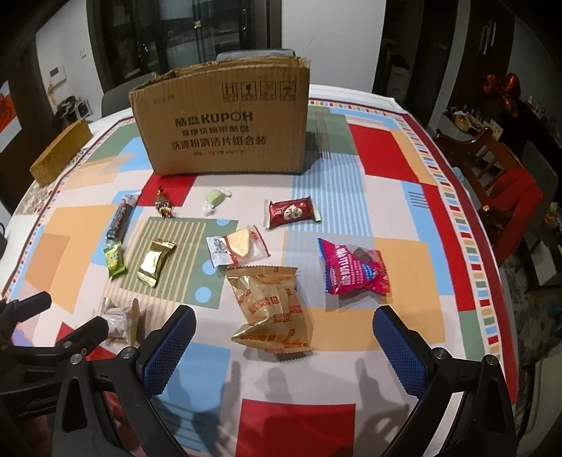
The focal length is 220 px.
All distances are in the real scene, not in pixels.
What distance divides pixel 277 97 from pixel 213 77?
0.08 m

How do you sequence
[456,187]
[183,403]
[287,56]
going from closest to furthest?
[183,403]
[287,56]
[456,187]

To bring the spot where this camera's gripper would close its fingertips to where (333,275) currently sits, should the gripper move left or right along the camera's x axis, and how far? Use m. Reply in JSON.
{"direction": "right", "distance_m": 0.042}

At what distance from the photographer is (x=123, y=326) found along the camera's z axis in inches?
6.05

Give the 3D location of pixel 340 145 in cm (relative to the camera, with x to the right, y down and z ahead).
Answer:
(10.0, -17.2, 35.0)

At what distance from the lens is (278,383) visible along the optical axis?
0.16m

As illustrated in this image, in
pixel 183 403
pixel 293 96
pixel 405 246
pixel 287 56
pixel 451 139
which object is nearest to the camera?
pixel 183 403

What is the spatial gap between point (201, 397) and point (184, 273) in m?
0.13

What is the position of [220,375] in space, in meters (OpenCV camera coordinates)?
(-0.056, 0.117, 0.160)

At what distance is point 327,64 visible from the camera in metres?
0.99

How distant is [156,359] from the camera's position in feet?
0.21

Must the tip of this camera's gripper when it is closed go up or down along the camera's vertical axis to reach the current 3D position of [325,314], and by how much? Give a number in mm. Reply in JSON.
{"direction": "down", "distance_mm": 31}

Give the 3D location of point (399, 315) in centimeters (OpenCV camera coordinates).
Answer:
(11.7, 7.4, 18.9)

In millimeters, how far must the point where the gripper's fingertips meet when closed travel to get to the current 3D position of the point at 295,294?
56

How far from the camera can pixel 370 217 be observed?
0.843 feet

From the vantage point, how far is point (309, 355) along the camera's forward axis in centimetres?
17.1

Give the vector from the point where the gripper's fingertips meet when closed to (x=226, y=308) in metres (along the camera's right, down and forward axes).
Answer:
(-0.056, 0.027, 0.067)

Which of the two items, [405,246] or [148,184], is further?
[148,184]

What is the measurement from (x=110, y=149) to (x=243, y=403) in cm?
62.1

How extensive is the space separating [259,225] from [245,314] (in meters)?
0.11

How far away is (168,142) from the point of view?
246 mm

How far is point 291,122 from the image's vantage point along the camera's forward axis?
0.745 feet

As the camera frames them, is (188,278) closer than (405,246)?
Yes

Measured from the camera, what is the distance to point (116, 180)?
0.31 m

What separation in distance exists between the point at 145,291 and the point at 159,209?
0.369 ft

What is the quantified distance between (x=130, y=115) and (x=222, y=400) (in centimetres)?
88.3

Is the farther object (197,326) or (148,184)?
(148,184)
